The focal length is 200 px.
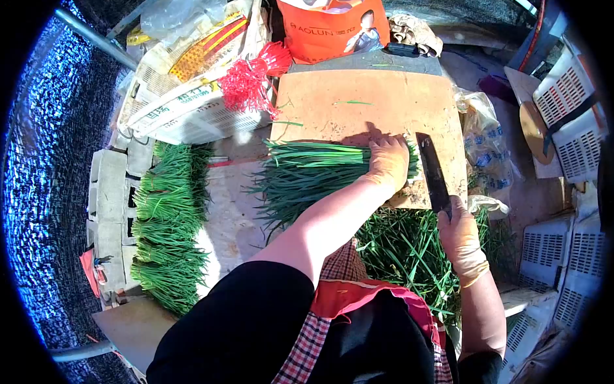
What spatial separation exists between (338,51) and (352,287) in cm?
60.3

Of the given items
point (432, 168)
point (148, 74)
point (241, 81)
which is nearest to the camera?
point (432, 168)

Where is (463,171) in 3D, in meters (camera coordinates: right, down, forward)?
(0.408, -0.051, 0.404)

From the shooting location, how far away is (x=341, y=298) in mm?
214

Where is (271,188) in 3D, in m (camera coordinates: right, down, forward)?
(-0.083, -0.007, 0.471)

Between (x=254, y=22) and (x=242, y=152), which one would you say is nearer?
(x=254, y=22)

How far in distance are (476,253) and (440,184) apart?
0.472ft

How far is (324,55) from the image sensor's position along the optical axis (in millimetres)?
521

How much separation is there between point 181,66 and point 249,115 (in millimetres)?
533

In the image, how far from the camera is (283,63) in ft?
1.585

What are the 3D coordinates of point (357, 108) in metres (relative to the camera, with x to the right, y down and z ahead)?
(0.138, -0.227, 0.500)

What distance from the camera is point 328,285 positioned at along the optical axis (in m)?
0.239

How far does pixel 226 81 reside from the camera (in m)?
0.422

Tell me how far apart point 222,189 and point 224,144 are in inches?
8.54

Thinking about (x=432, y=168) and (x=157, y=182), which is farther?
(x=157, y=182)

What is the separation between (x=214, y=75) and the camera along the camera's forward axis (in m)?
0.419

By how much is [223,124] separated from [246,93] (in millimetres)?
381

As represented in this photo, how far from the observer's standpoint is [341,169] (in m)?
0.410

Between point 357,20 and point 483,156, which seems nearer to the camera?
point 357,20

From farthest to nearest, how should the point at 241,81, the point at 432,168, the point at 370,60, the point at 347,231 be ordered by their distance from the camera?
the point at 370,60 > the point at 241,81 > the point at 432,168 > the point at 347,231

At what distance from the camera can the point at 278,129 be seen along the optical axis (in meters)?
0.556

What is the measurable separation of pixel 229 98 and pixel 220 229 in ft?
1.940

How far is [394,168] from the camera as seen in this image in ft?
1.151
